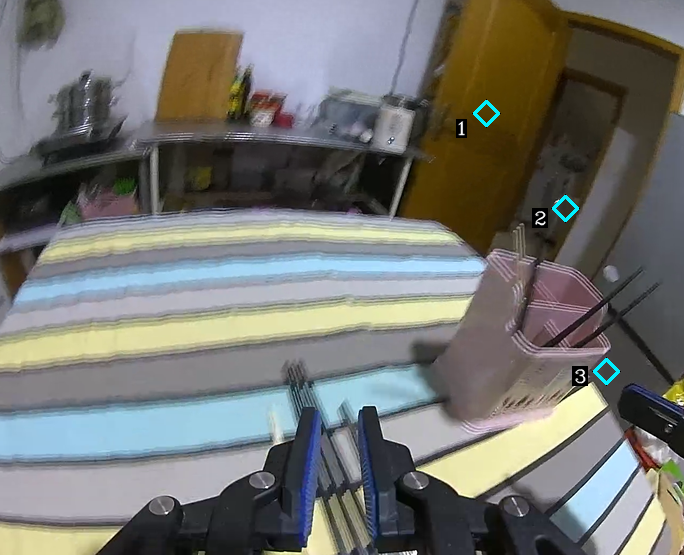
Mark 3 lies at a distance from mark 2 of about 3.32 m.
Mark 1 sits 1.43 m from the camera.
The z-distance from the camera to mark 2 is 3.35 m.
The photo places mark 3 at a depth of 0.86 m.
